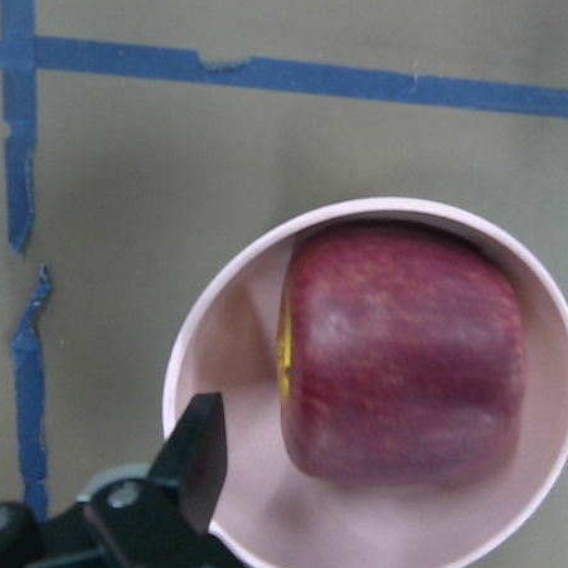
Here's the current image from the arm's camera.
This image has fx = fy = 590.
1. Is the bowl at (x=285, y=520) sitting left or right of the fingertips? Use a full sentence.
Aligning the TCP with the bowl at (x=285, y=520) requires a shift to the left.
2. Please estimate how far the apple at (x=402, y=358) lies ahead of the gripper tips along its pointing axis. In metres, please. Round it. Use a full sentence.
Along where the gripper points, the separation between its tips and the apple at (x=402, y=358) is 0.01 metres.
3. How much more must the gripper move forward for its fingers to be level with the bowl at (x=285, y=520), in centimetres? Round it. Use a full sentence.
The axial distance from the jaws to the bowl at (x=285, y=520) is 3 centimetres.
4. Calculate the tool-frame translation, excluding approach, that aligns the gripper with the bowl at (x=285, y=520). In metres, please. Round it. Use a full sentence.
The in-plane displacement from the gripper axis to the bowl at (x=285, y=520) amounts to 0.04 metres to the left and 0.06 metres down.
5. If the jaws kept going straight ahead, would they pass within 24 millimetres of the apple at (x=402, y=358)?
yes
